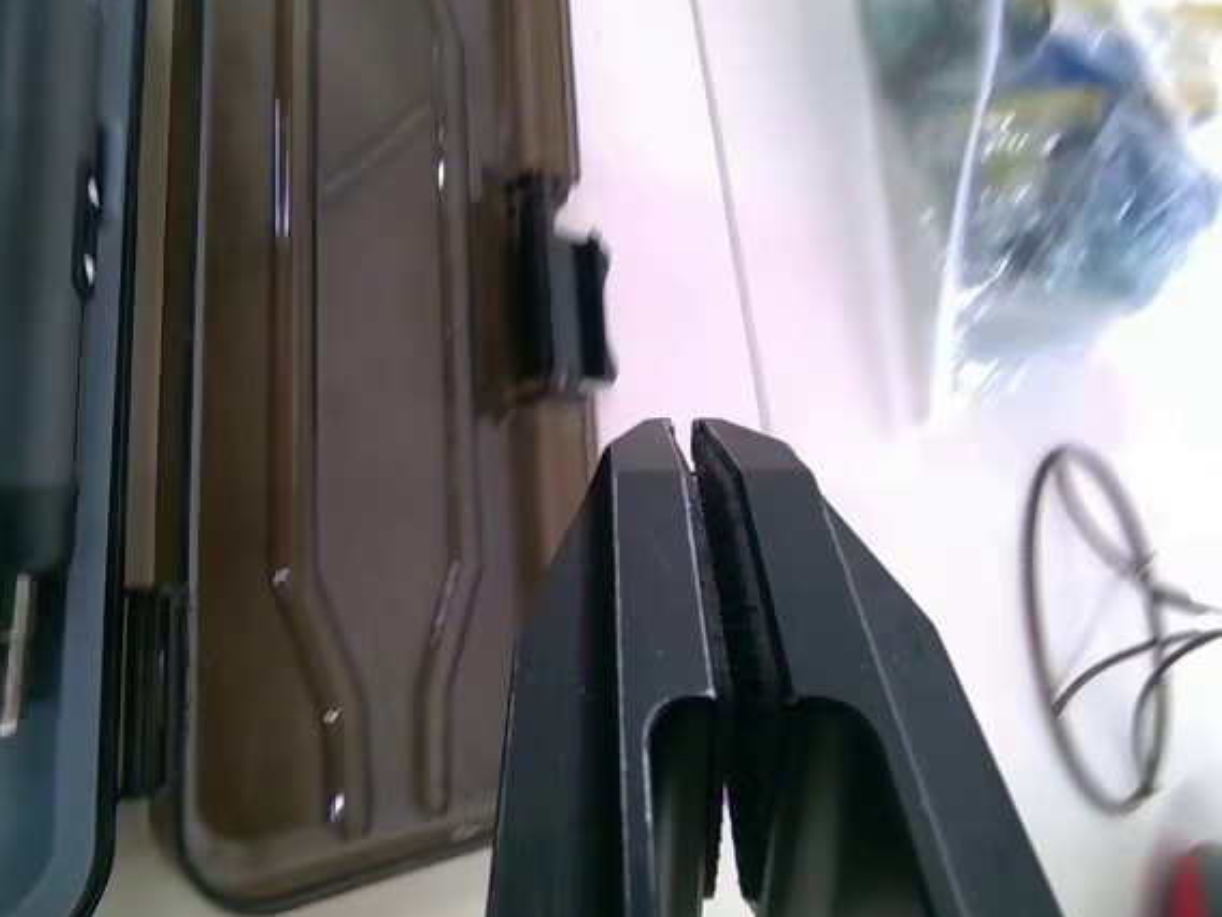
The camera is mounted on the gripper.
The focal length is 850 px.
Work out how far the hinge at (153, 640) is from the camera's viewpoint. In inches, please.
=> 5.0 inches from the camera.
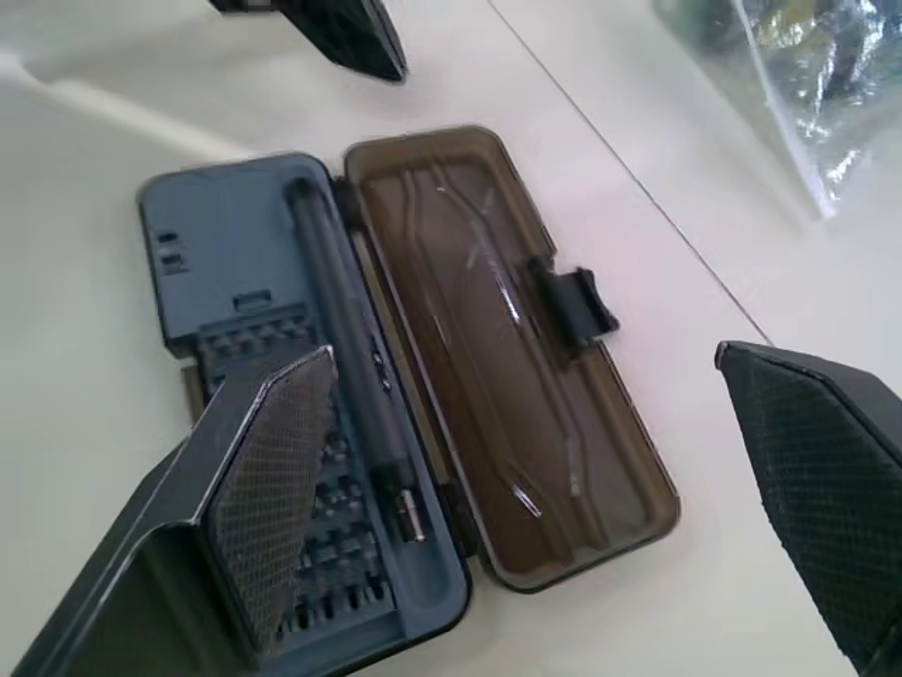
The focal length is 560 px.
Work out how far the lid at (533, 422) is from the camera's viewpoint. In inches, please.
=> 9.3 inches from the camera.
